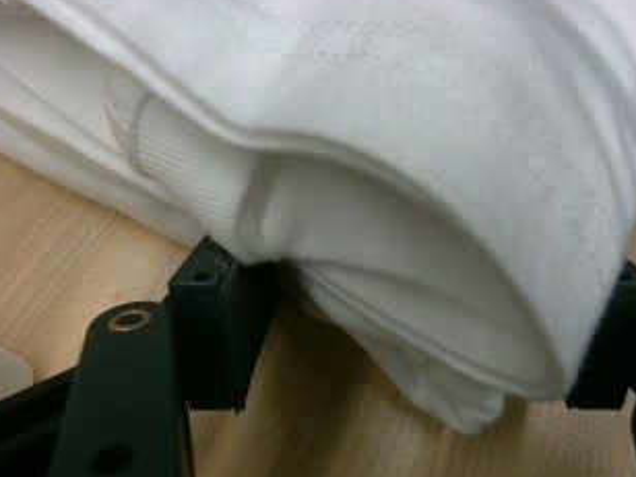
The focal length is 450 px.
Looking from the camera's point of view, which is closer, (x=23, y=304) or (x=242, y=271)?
(x=242, y=271)

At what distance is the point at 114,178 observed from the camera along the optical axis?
0.097 meters

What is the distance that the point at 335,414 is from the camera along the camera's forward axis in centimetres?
9.7

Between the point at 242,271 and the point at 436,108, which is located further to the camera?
the point at 242,271

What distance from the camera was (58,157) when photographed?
107mm

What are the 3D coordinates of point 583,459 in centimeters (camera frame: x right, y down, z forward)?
(5.6, 4.7, 8.9)

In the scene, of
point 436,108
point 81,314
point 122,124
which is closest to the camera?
point 436,108

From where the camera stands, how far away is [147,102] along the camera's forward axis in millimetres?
74

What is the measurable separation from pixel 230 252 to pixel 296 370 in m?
0.037

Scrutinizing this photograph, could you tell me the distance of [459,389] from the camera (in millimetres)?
75

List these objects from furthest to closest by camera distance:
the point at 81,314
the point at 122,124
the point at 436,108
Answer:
the point at 81,314 → the point at 122,124 → the point at 436,108

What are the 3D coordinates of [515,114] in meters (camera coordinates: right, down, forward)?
(0.025, -0.016, 0.055)

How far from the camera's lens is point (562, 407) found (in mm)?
94

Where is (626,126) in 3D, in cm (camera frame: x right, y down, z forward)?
(4.5, -1.6, 6.2)

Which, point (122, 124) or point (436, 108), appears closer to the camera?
point (436, 108)

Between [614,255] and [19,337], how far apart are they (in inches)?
4.78

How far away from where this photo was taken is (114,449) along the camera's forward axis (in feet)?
0.157

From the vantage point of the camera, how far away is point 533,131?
5.5 cm

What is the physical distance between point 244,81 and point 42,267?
81 millimetres

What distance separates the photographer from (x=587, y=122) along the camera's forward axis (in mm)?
58

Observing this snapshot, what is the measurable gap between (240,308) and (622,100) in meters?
0.068

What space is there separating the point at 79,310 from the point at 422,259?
8.6 cm

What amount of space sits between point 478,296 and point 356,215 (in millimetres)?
21
